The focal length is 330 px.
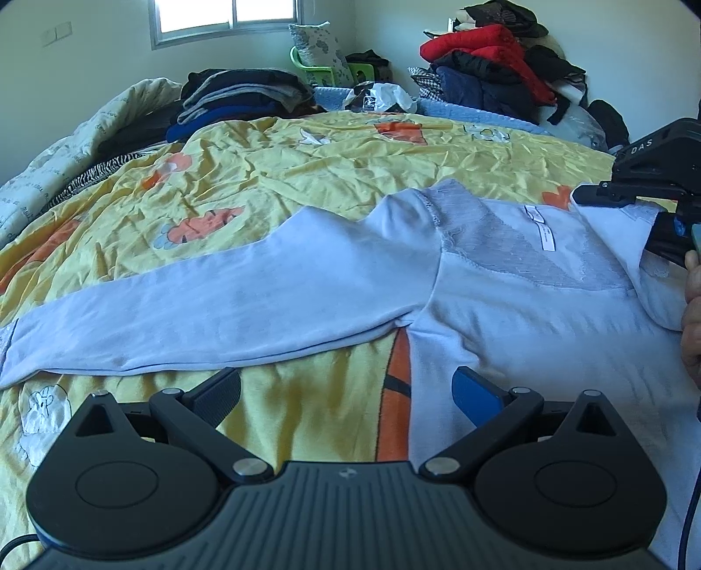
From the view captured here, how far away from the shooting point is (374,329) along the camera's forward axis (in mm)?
186

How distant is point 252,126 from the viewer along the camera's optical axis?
522mm

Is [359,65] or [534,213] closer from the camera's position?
[534,213]

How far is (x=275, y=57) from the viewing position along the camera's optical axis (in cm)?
178.2

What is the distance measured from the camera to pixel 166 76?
136.3 centimetres

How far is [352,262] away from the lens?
22.2cm

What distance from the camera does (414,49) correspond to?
6.147 ft

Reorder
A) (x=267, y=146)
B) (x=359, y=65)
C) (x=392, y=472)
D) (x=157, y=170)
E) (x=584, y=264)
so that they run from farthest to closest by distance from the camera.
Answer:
(x=359, y=65) > (x=267, y=146) > (x=157, y=170) > (x=584, y=264) > (x=392, y=472)

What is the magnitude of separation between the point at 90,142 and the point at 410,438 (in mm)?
947

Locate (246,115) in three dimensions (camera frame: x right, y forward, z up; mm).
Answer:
(-194, 550, 341)

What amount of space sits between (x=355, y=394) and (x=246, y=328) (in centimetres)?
7.7

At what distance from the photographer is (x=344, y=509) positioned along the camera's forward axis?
48 millimetres

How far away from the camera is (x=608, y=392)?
5.63 inches

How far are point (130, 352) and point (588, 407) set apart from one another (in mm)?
232

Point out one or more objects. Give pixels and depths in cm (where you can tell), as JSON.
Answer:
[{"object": "yellow bedspread", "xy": [284, 184], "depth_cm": 33.6}, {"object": "quilt", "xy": [66, 148]}, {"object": "green chair", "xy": [319, 69], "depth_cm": 162.4}, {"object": "sleeve", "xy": [613, 236], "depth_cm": 17.4}]

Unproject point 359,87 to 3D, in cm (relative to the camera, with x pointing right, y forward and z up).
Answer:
(3.2, 72.0, 52.1)

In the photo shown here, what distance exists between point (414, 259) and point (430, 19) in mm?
2402
